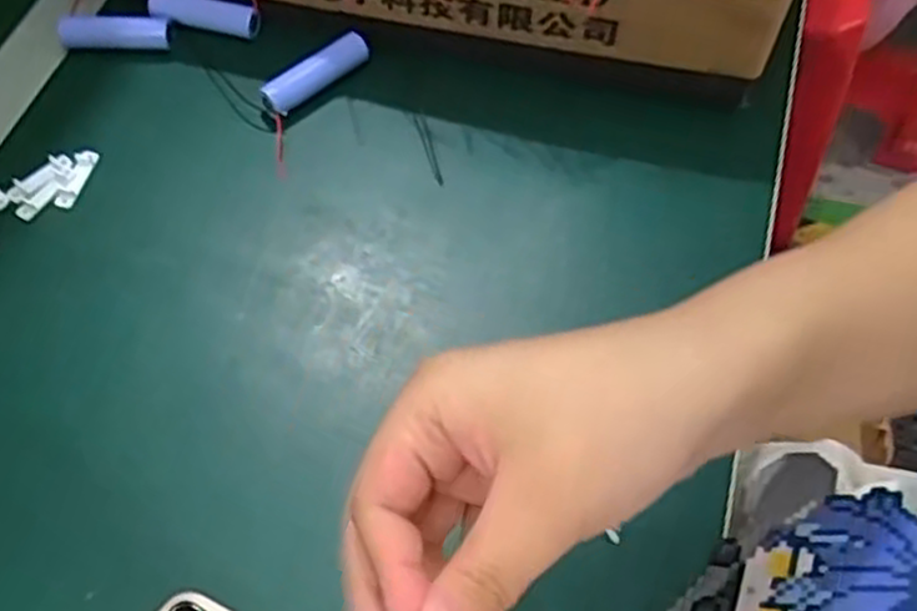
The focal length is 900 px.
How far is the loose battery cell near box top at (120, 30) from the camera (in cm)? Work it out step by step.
Edge pixels: (57, 32), (168, 34)
True span ~ 6.5 cm
Span in pixels = sqrt((168 - 57)**2 + (34 - 32)**2) = 111 px
Distance = focal length * true span / span in pixels = 900 * 6.5 / 111 = 52.7 cm
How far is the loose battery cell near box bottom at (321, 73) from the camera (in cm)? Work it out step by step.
Edge pixels: (264, 107), (366, 42)
True span ~ 6.6 cm
Span in pixels = sqrt((366 - 264)**2 + (107 - 42)**2) = 121 px
Distance = focal length * true span / span in pixels = 900 * 6.6 / 121 = 49.1 cm
